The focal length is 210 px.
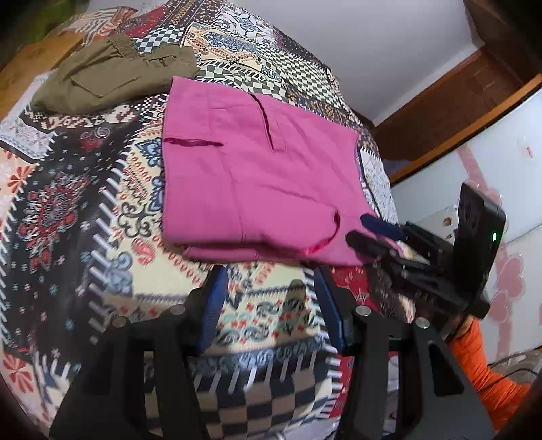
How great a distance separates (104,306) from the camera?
3.07 inches

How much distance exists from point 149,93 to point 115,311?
235 millimetres

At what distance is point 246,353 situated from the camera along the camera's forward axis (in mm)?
96

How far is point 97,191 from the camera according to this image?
0.10 m

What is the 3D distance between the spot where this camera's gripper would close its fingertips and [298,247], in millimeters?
25

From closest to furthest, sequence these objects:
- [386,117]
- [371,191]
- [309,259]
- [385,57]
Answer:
1. [309,259]
2. [371,191]
3. [385,57]
4. [386,117]

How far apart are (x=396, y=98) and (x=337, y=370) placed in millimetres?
2563

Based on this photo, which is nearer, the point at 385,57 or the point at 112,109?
the point at 112,109

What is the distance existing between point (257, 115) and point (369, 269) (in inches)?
7.50

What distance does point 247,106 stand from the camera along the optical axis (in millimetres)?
190

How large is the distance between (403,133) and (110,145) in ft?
7.77

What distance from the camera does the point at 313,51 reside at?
124.9 centimetres

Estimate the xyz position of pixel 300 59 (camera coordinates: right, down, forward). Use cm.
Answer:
(8.8, -48.6, 49.6)

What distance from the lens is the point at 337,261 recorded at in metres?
0.16

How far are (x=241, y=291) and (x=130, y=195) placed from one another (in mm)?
97

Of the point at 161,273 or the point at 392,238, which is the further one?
the point at 392,238

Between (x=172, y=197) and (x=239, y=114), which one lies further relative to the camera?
(x=239, y=114)

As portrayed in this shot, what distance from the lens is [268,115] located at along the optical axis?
199 mm

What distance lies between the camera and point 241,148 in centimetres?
16.5

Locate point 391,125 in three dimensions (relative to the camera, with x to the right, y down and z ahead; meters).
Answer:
(1.329, -1.041, 1.883)

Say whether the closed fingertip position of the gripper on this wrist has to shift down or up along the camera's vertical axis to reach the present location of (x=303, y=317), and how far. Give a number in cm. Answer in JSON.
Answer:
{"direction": "down", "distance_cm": 3.0}

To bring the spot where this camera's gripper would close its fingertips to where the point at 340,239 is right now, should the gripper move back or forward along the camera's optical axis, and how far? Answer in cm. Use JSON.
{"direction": "forward", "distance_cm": 4.5}

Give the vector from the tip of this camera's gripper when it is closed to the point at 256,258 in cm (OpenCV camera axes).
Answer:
(-1.0, -0.8, 0.5)

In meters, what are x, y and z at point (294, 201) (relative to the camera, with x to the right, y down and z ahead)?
(0.018, -0.013, 0.164)

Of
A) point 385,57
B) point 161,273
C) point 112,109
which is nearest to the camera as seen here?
point 161,273

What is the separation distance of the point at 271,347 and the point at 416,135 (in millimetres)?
2289

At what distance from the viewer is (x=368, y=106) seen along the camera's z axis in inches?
74.69
